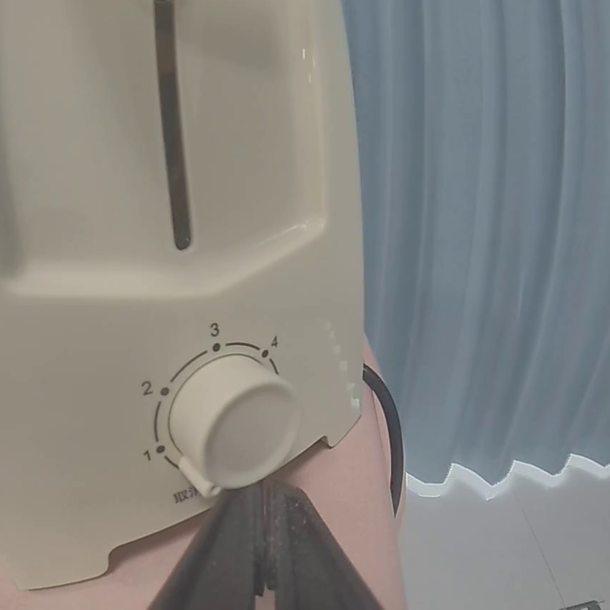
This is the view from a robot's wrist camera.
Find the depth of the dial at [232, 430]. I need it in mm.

76

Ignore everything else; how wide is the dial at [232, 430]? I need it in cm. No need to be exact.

3

